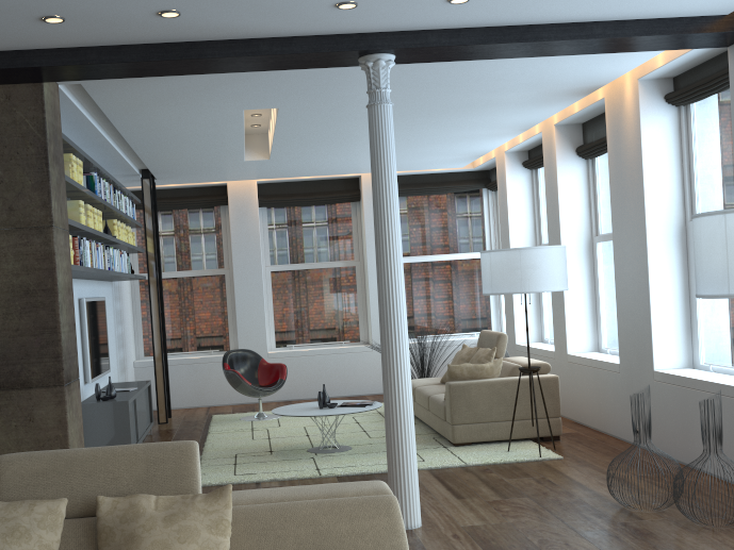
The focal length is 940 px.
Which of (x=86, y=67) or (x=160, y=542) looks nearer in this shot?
(x=160, y=542)

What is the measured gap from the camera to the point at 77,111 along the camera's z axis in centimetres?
722

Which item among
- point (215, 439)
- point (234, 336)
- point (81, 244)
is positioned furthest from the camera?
point (234, 336)

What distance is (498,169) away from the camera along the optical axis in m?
11.9

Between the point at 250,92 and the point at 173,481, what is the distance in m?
4.09

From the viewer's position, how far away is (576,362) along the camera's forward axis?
9465 millimetres

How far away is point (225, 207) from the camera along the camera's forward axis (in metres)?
13.0

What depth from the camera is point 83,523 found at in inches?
137

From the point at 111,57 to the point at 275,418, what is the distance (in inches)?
243

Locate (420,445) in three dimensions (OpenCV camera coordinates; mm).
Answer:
(482, 1548, 8575)

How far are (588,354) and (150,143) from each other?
4749 mm

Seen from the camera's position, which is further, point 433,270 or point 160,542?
point 433,270

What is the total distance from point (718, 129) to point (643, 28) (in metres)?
1.74

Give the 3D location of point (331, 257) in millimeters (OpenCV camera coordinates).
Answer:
(-494, -237, 13216)

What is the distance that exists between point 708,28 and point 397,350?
2699 millimetres

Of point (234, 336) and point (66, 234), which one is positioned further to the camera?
point (234, 336)

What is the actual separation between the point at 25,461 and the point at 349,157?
7.90 metres

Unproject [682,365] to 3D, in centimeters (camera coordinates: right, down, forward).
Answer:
(252, 73, 774)

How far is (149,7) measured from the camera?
4826 mm

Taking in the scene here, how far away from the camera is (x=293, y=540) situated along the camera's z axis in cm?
350

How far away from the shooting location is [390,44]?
567cm

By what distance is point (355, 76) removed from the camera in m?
6.78

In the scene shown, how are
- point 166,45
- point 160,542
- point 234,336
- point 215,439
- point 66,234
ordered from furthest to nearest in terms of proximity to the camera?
point 234,336, point 215,439, point 66,234, point 166,45, point 160,542
